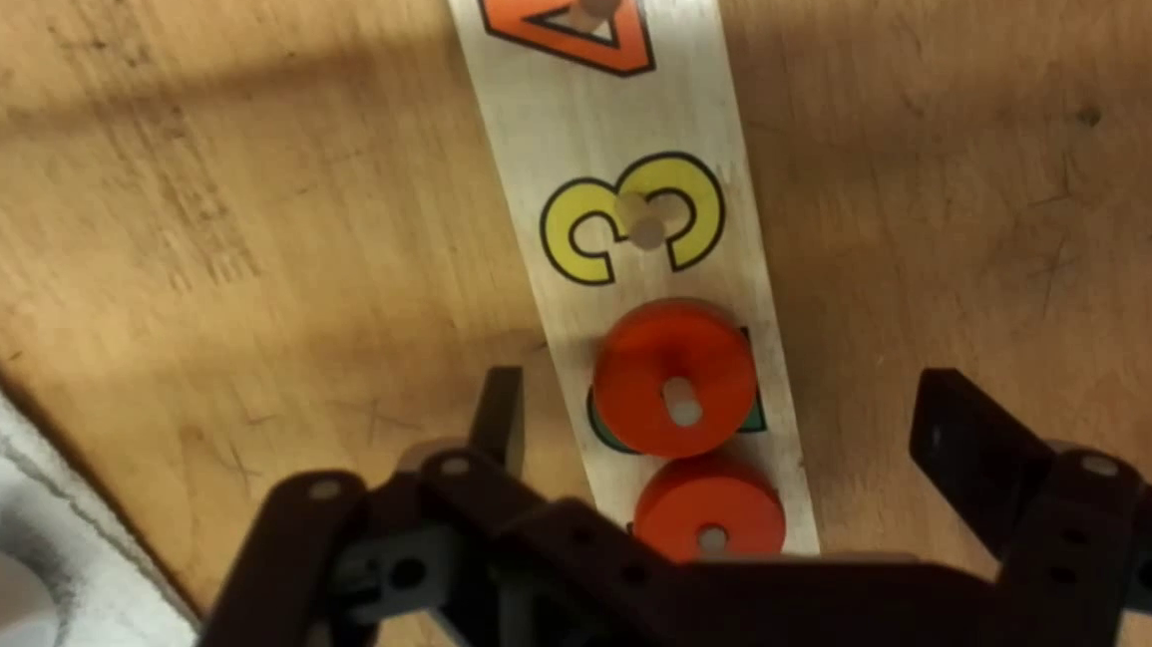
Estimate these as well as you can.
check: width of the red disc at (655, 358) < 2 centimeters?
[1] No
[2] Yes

[1] No

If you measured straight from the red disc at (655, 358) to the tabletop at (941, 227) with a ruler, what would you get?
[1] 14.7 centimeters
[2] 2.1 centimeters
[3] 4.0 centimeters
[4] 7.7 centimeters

[4] 7.7 centimeters

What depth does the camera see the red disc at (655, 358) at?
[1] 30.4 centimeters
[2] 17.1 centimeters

[2] 17.1 centimeters

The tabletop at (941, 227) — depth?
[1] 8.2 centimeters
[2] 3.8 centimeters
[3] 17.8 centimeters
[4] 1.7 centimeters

[3] 17.8 centimeters

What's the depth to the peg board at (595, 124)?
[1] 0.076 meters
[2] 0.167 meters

[2] 0.167 meters

